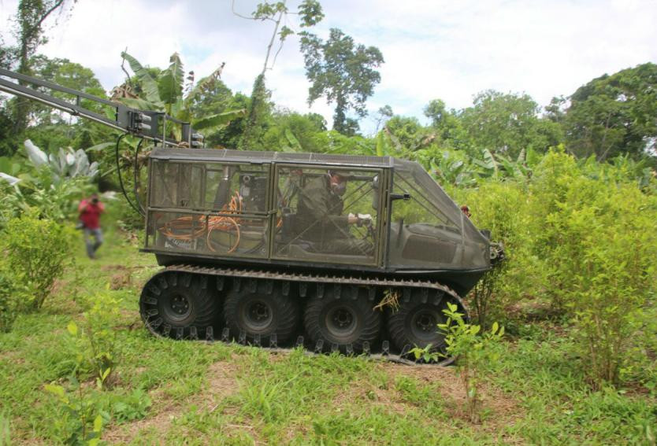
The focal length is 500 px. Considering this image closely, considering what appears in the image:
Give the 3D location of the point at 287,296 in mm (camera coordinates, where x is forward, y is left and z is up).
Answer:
(5965, 489, -866)

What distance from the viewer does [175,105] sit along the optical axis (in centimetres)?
948

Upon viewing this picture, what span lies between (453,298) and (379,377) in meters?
1.23

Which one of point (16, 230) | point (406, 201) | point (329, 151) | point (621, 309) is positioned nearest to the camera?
point (16, 230)

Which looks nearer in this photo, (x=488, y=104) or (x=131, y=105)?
(x=131, y=105)

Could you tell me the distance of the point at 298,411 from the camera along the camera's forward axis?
435 centimetres

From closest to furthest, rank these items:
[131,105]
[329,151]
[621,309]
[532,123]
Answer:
[131,105] → [621,309] → [329,151] → [532,123]

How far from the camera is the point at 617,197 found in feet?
16.5

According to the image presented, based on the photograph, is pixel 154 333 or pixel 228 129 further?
pixel 228 129

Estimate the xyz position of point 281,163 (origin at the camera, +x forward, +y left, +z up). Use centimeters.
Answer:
(557, 52, 66)

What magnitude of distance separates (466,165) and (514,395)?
12.9 metres

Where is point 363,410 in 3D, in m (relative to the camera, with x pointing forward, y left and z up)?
(4.42, -0.31, -1.65)

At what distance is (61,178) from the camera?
2.90ft

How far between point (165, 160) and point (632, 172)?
14.5 meters

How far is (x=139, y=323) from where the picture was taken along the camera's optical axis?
666 centimetres

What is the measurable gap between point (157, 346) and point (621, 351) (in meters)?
4.87

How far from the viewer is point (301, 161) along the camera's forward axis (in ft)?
18.3

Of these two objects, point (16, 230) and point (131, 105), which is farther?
point (131, 105)

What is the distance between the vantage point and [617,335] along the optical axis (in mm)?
4703

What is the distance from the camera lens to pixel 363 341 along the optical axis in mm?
5852

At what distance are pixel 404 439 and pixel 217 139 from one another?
692 inches

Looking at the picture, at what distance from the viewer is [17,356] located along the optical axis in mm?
5227

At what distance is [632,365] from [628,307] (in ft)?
2.22
